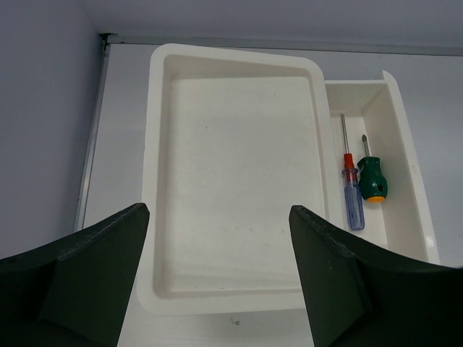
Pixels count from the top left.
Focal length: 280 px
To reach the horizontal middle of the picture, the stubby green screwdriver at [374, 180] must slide left.
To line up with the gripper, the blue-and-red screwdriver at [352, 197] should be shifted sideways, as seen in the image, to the left.
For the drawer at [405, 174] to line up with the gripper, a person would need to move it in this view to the left.
